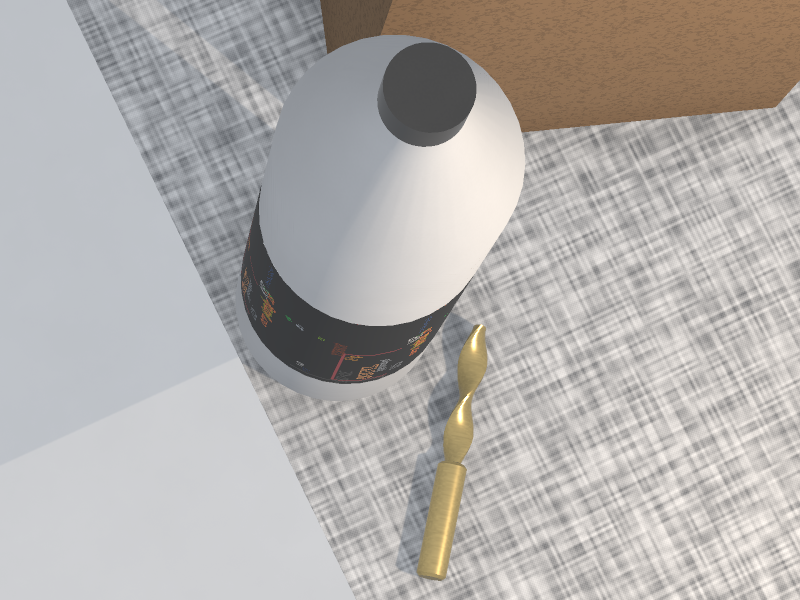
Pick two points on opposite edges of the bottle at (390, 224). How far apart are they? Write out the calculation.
Real size ~ 8.7 cm
Endpoints: (262, 182), (485, 256)
Size in pixels = sqrt((485 - 262)**2 + (256 - 182)**2) = 235 px
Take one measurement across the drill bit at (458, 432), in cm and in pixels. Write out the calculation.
Real size ~ 11.2 cm
Endpoints: (430, 579), (480, 325)
Size in pixels = sqrt((480 - 430)**2 + (579 - 325)**2) = 259 px
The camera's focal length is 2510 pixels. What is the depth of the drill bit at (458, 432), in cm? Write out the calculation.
Distance = focal length * real size / size in pixels = 2510 * 11.2 / 259 = 108.5 cm
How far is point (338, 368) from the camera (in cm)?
101.7
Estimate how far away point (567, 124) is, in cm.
112.1
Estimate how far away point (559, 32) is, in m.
0.985
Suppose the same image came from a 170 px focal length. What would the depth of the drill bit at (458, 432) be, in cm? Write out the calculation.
Distance = focal length * real size / size in pixels = 170 * 11.2 / 259 = 7.4 cm
